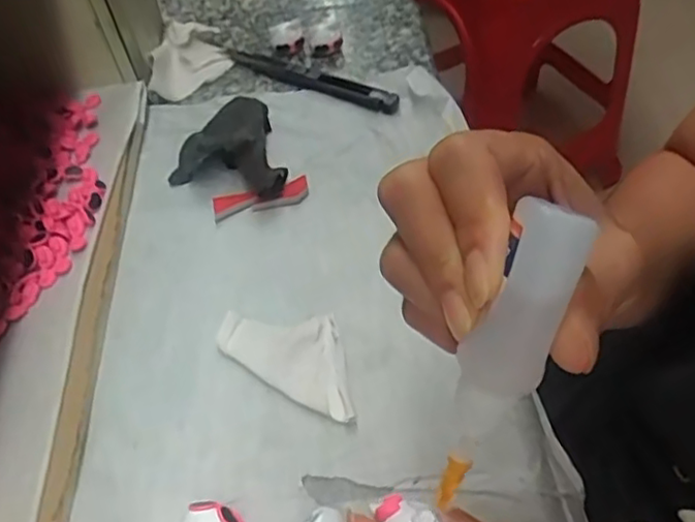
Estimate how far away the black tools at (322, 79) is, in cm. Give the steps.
Endpoints: (229, 56), (399, 106)
True span ≈ 12.5 cm
Span in pixels = √((399 − 229)² + (106 − 56)²) = 177 px
Focal length ≈ 680 px
Depth = focal length × true span / span in pixels = 680 × 12.5 / 177 = 48.0 cm
